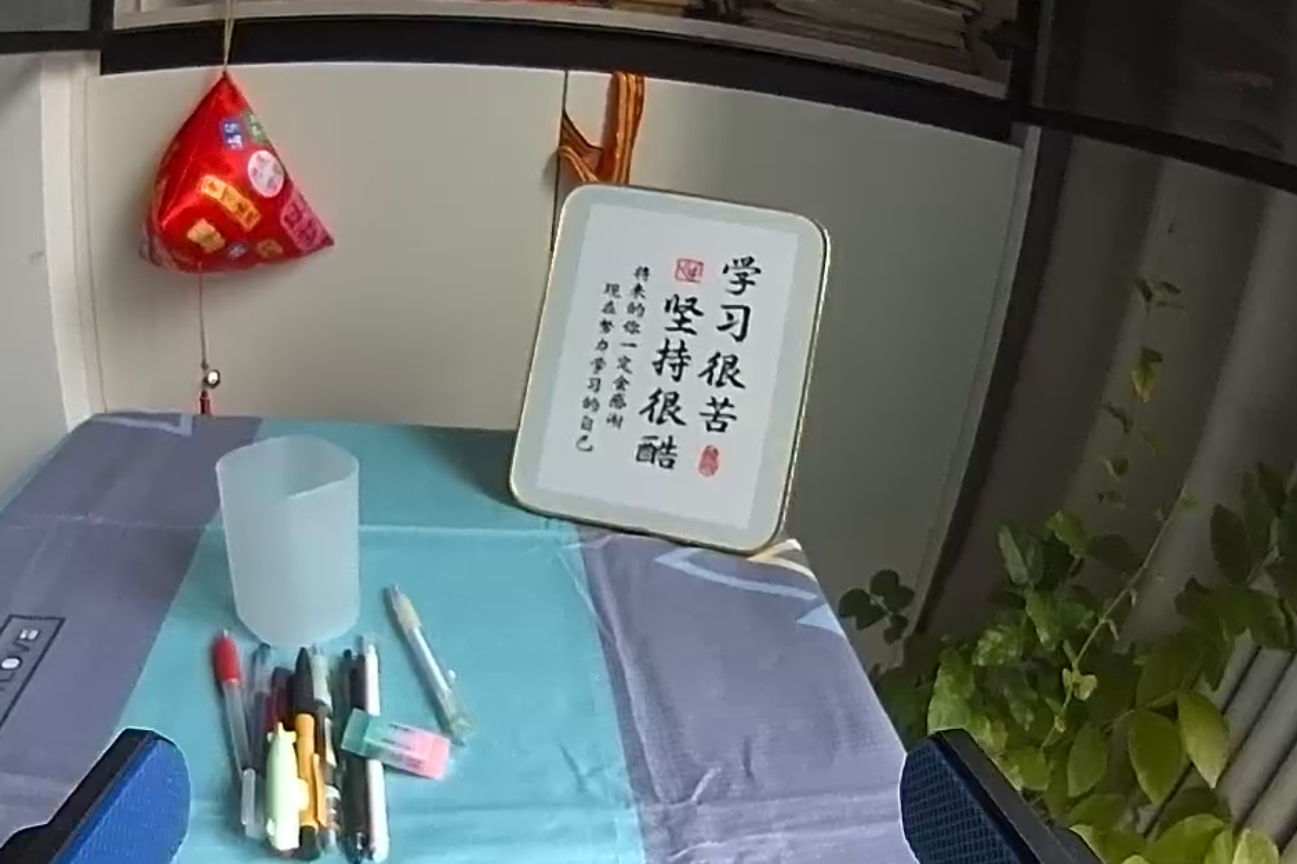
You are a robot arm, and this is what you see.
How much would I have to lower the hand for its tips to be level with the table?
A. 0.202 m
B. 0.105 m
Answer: A
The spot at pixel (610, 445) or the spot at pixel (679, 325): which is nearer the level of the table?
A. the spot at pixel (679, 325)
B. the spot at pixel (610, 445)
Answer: B
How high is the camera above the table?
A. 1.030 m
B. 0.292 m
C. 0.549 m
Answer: B
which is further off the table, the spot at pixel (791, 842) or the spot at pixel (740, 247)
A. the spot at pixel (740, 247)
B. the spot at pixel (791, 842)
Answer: A
